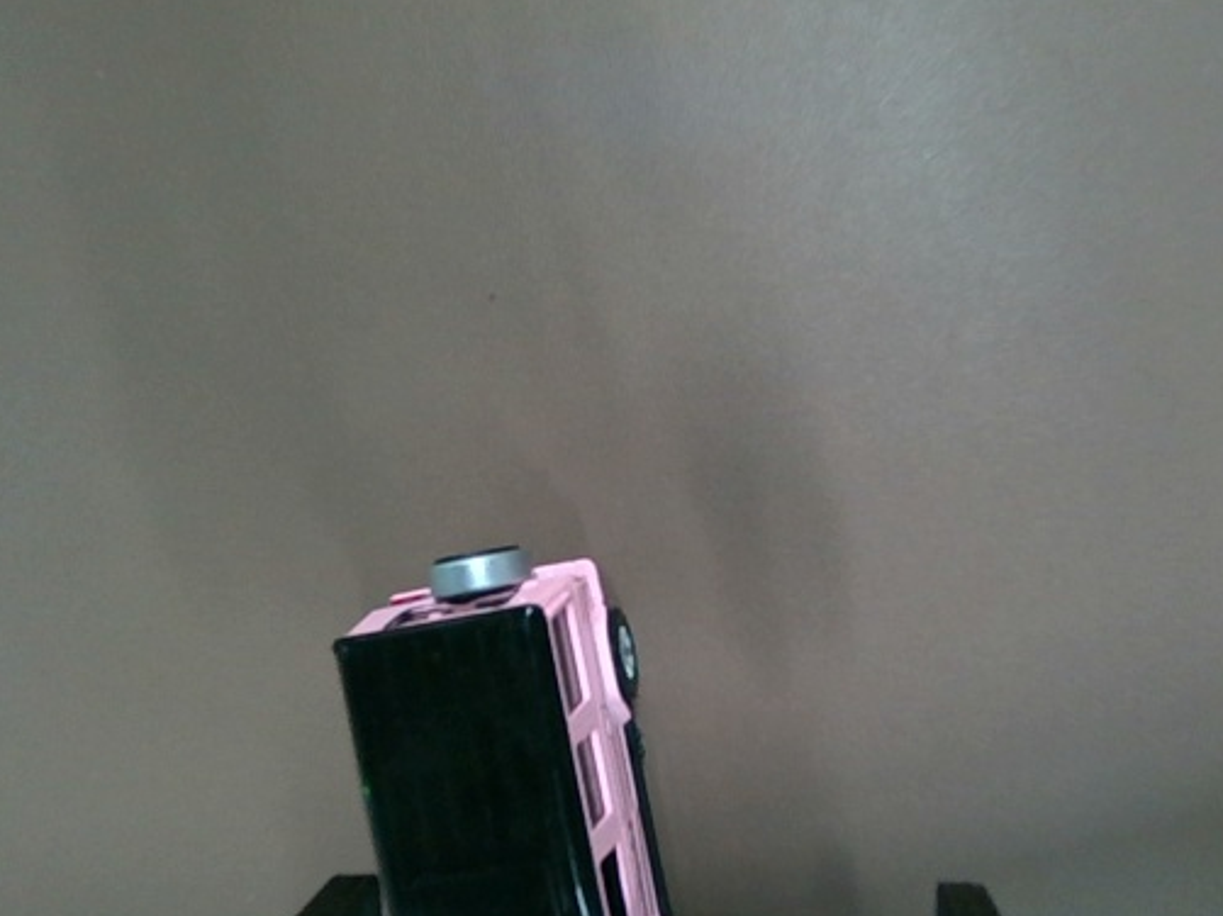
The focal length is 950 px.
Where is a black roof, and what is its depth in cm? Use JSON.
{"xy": [456, 700], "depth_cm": 15.6}
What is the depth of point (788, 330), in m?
0.20
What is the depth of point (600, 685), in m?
0.18
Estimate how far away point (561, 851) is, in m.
0.16
